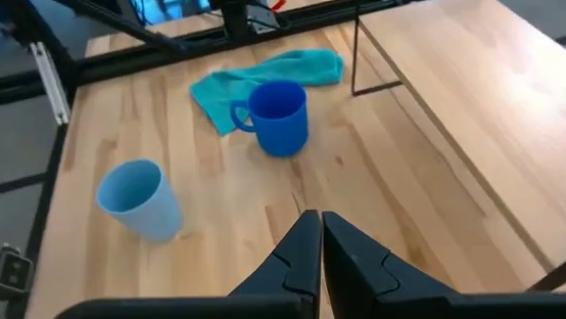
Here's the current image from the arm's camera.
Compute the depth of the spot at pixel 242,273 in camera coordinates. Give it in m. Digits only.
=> 0.416
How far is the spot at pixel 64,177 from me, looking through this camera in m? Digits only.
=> 0.554
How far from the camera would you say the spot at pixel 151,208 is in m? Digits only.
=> 0.387
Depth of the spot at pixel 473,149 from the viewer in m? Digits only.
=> 0.313
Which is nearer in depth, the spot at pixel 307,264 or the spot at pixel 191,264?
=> spot at pixel 307,264
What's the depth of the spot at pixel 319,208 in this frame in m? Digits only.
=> 0.461
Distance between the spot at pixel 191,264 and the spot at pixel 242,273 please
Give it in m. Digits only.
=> 0.070
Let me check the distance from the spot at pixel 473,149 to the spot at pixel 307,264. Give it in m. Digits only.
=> 0.304
